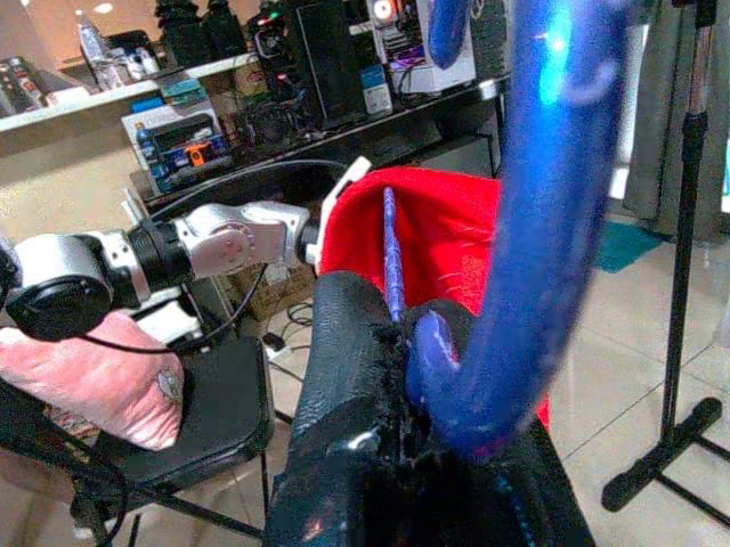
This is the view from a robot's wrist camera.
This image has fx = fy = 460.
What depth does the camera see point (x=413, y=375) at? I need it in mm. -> The range from the camera to point (x=413, y=375) is 64 millimeters.
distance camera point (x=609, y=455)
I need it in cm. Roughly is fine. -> The estimated depth of point (x=609, y=455) from the camera is 99 centimeters.
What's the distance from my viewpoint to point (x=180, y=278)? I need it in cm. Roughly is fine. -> Point (x=180, y=278) lies at roughly 40 centimeters from the camera.
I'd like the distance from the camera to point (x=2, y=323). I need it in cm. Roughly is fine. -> In this image, the depth of point (x=2, y=323) is roughly 33 centimeters.
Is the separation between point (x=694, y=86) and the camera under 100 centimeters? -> Yep.
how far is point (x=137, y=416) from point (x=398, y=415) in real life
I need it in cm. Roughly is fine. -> The 3D distance between point (x=398, y=415) and point (x=137, y=416) comes to 86 centimeters.
